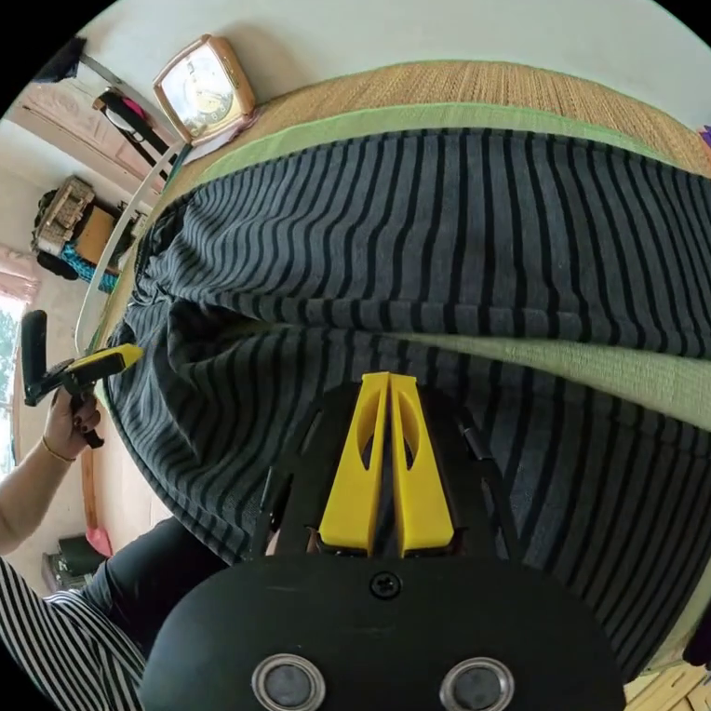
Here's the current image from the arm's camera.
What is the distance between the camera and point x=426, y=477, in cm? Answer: 7 centimetres
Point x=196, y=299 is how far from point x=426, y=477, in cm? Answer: 31 centimetres
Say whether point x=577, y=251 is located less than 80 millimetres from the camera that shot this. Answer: nope
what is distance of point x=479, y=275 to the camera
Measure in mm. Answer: 184 millimetres
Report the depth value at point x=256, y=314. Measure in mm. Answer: 239 millimetres
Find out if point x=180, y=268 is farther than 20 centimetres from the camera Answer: yep
